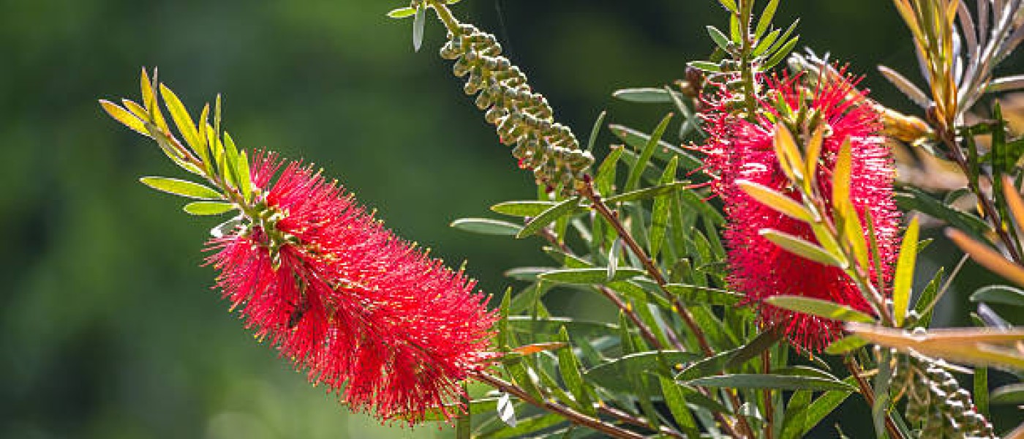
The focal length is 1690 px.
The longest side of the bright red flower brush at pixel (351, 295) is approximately 0.10 m.
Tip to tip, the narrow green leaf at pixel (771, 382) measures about 0.06 m.
